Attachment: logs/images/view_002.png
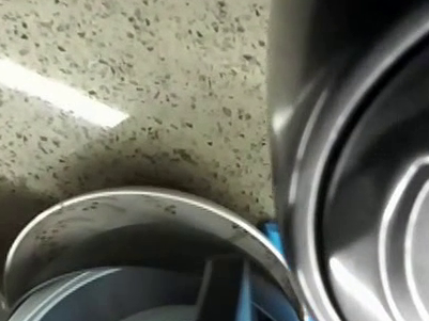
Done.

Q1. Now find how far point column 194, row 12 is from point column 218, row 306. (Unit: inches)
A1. Estimated: 10.7 inches.

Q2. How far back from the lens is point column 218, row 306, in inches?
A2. Around 5.3 inches.

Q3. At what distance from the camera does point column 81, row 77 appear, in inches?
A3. Depth: 16.5 inches.

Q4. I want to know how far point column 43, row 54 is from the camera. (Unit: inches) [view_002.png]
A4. It's about 16.3 inches away.

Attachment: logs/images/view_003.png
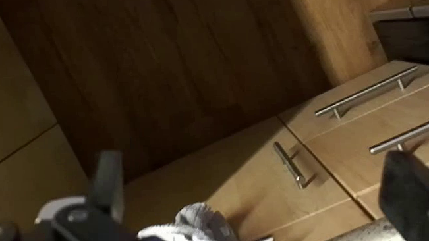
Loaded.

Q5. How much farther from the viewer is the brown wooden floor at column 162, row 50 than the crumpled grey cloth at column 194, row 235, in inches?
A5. Estimated 26.0 inches.

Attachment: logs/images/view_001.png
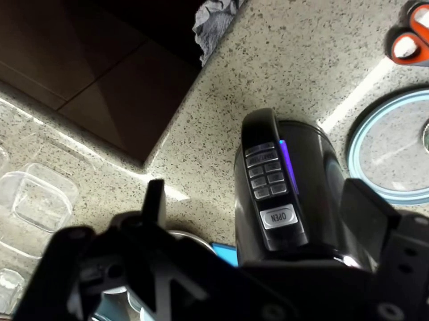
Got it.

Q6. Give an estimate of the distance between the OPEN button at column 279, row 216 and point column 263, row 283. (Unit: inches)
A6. Estimated: 8.4 inches.

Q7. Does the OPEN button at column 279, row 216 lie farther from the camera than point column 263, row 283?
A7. Yes

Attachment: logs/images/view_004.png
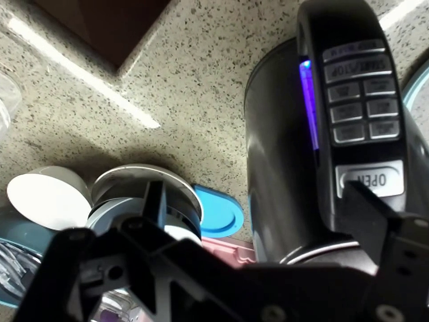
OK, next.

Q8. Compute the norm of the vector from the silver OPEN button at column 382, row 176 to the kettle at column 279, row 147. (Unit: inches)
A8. Close to 3.6 inches.

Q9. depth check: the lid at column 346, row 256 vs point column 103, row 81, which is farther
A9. Point column 103, row 81 is further away.

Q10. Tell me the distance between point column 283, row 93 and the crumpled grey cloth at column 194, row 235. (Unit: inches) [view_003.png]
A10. They're about 29.2 inches apart.

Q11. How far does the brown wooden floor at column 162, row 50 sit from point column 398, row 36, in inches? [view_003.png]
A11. The distance is about 21.5 inches.

